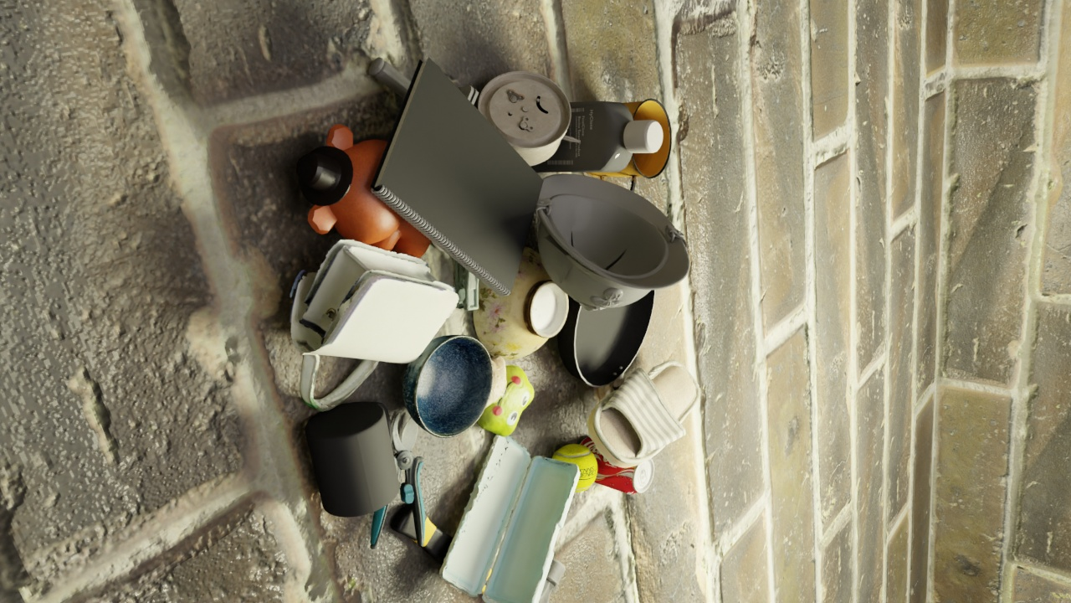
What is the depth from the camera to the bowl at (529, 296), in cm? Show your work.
Edges: (479, 341), (553, 282)
Real span parallel to the image plane ≈ 11.7 cm
Span in the image = √((553 - 479)² + (341 - 282)²) = 95 px
Focal length ≈ 770 px
Depth = focal length · real span / span in the image = 770 · 11.7 / 95 = 94.8 cm
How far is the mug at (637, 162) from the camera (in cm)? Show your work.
Edges: (587, 173), (661, 173)
Real span parallel to the image plane ≈ 9.8 cm
Span in the image = 661 - 587 = 74 px
Depth = focal length · real span / span in the image = 770 · 9.8 / 74 = 102.0 cm
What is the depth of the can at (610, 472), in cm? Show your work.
Edges: (578, 441), (654, 470)
Real span parallel to the image plane ≈ 11.6 cm
Span in the image = √((654 - 578)² + (470 - 441)²) = 81 px
Depth = focal length · real span / span in the image = 770 · 11.6 / 81 = 110.3 cm
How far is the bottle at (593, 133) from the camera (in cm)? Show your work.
Edges: (533, 166), (661, 171)
Real span parallel to the image plane ≈ 15.2 cm
Span in the image = √((661 - 533)² + (171 - 166)²) = 128 px
Depth = focal length · real span / span in the image = 770 · 15.2 / 128 = 91.4 cm
